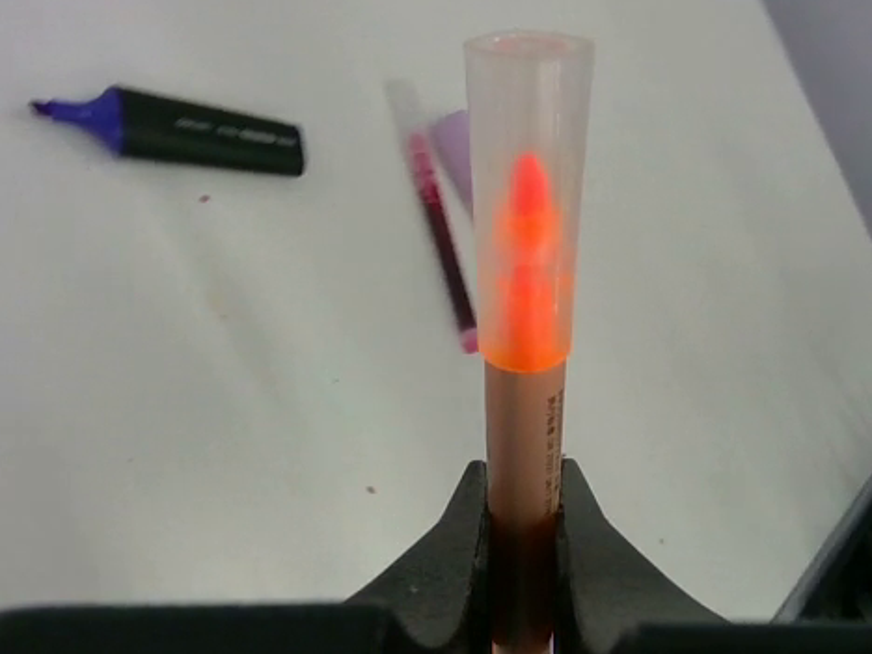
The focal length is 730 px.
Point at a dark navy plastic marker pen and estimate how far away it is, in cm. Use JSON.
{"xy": [138, 125], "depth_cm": 27.1}
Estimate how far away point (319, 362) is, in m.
0.310
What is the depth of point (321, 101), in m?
0.341
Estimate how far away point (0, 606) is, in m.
0.225
